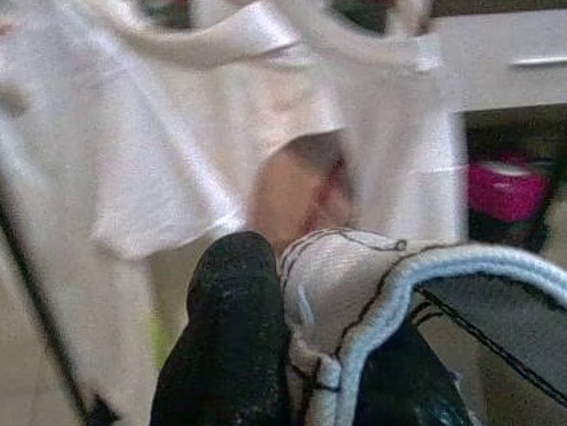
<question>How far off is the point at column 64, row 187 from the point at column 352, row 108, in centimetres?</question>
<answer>27.3 centimetres</answer>
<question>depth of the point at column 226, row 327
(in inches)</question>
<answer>2.5 inches</answer>
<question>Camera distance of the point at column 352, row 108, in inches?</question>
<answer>19.1 inches</answer>
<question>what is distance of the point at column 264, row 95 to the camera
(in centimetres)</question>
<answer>44.4 centimetres</answer>
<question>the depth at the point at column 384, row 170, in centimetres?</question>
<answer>46.8 centimetres</answer>
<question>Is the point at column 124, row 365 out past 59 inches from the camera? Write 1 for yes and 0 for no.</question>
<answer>0</answer>
